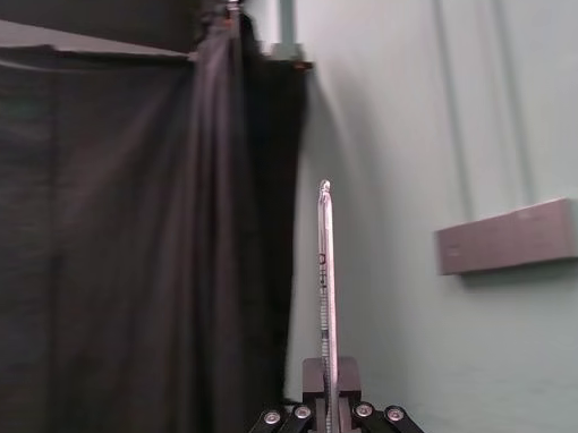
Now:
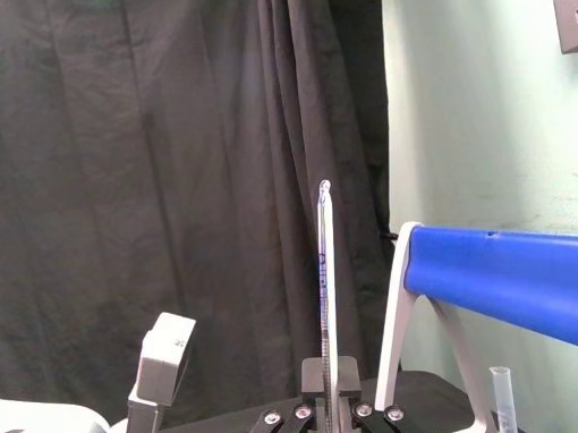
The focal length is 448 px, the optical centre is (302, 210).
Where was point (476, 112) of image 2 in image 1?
[372, 299]
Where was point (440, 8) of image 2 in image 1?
[347, 202]
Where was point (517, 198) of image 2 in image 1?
[403, 385]
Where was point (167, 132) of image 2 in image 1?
[73, 276]
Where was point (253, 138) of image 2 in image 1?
[163, 294]
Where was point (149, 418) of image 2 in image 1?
out of view
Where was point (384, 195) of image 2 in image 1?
[284, 360]
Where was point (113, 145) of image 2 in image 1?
[10, 284]
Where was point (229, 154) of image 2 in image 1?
[135, 306]
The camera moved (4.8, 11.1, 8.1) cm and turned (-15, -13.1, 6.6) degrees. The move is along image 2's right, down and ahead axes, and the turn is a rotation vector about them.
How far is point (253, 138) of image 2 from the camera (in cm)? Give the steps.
Same point in image 1: (163, 294)
Lens distortion: small
With the camera's turn undone = (163, 294) rotated by (15, 13.1, -6.6) degrees = (275, 183)
Shift in y = 183 - 138 = 45 px
Pixels from centre = 183 - 210 = -27 px
Depth = (focal length * move down - pixels from centre * move ahead) / shift = (448 * 11.1 - (-27) * 8.1) / 45 = (4972.8 - (-218.7)) / 45 = 5191.5 / 45 = 115.4 cm
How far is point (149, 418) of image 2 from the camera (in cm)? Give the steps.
Same point in image 1: out of view, so can't triangulate
Depth by eye ~ 28.0 cm
